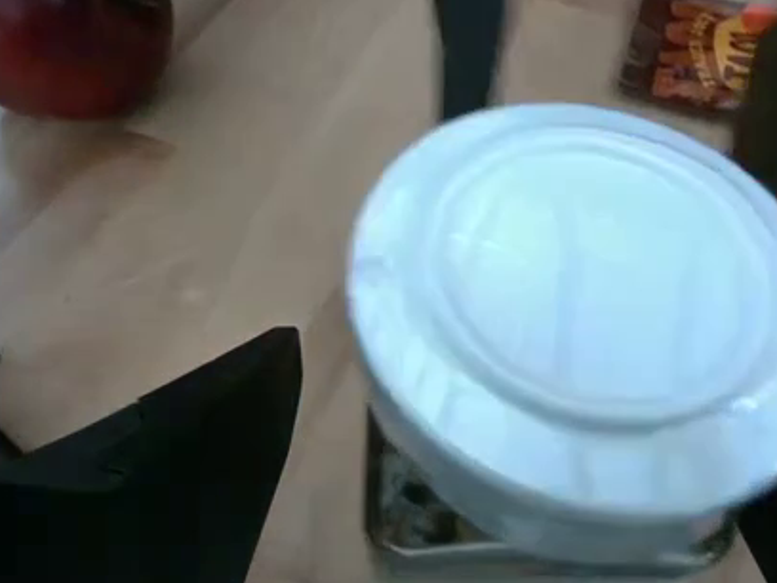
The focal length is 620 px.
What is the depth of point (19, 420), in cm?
15.1
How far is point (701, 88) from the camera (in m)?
0.235
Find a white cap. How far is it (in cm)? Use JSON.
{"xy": [595, 267], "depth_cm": 5.8}
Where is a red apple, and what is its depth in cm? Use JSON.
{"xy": [35, 0], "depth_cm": 17.3}
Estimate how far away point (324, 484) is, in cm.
14.5
